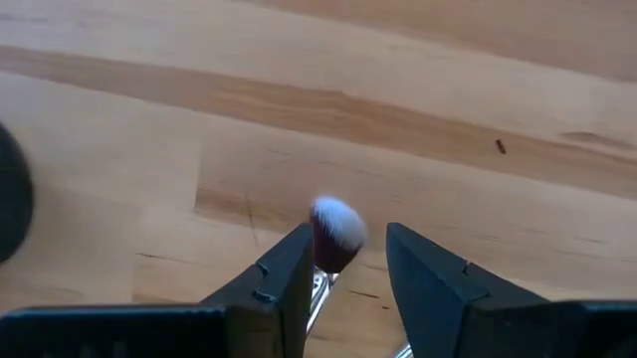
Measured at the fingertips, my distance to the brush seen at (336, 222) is 2.0cm.
